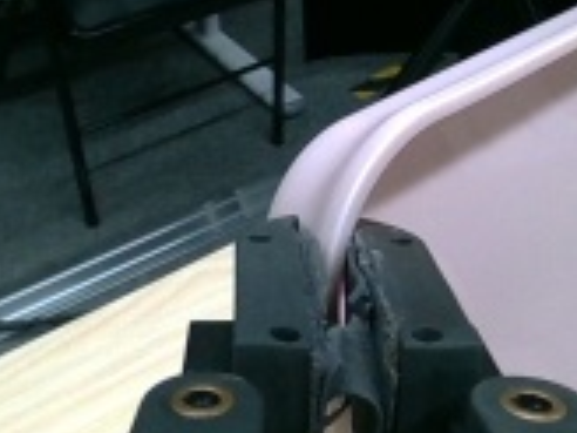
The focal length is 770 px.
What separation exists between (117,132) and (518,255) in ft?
4.971

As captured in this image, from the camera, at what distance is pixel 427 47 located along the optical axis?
60.96 inches

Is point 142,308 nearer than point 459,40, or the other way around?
point 142,308

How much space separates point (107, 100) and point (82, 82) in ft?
0.329

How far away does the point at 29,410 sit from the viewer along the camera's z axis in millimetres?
388

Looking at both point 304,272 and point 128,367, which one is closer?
point 304,272

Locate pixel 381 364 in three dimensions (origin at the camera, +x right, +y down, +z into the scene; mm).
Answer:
(10, 17, 86)

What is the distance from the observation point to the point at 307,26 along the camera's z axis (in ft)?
5.317

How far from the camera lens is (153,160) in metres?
1.563

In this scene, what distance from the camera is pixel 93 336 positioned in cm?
42.4

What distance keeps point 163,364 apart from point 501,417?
0.356 meters

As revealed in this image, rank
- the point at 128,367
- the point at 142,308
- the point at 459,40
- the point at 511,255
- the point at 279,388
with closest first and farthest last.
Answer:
the point at 279,388 → the point at 511,255 → the point at 128,367 → the point at 142,308 → the point at 459,40

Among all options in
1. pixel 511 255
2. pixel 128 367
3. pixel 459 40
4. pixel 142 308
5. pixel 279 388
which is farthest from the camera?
pixel 459 40

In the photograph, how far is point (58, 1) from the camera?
3.854ft

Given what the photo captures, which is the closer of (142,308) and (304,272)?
(304,272)

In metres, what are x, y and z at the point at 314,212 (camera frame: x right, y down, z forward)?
(0.004, 0.000, 0.121)

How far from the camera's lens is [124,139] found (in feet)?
5.291

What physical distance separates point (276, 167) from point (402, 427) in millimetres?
1478

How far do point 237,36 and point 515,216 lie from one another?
1.744 m

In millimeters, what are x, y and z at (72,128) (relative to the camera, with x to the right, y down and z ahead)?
(-362, -146, 1272)

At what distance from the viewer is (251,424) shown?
0.067 m

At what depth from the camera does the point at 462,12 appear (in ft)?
4.951

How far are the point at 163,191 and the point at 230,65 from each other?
393mm
